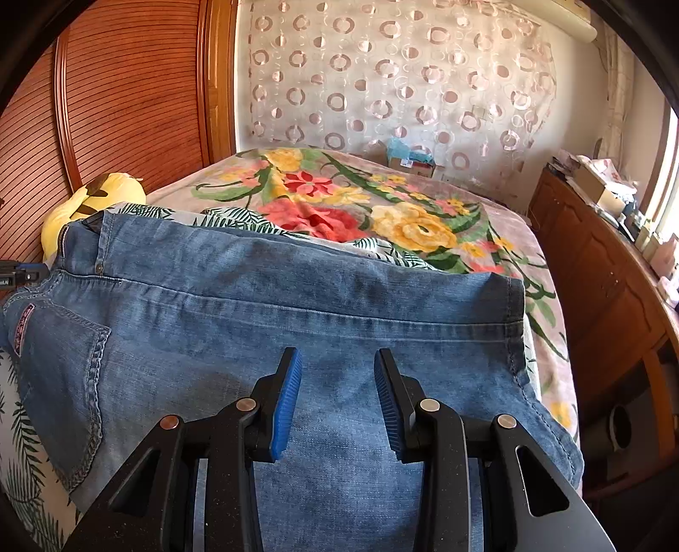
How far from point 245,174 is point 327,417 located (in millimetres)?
1013

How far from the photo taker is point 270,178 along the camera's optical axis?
93.1 cm

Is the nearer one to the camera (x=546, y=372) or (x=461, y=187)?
(x=546, y=372)

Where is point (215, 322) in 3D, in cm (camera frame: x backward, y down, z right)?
(-16.8, 2.4, -8.5)

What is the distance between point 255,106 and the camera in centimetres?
164.7

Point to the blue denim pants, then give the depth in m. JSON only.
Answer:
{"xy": [254, 306], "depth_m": 0.177}

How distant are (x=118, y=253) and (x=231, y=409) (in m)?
0.220

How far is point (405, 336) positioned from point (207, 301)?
14.6 cm

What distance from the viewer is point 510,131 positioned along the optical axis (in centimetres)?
123.1

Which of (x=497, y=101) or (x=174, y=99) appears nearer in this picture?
(x=174, y=99)

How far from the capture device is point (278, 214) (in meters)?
0.787

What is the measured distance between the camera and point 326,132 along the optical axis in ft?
5.541

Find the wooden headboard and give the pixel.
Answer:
(127,98)

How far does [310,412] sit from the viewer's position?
13.8cm

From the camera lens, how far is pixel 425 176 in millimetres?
1499

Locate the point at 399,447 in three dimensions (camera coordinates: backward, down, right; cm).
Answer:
(-6.8, 4.8, 1.9)

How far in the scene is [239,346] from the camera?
0.532 ft

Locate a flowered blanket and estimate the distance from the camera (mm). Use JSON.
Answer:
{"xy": [382, 199], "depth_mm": 937}

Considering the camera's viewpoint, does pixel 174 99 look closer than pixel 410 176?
Yes

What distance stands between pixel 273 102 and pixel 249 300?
2072 millimetres
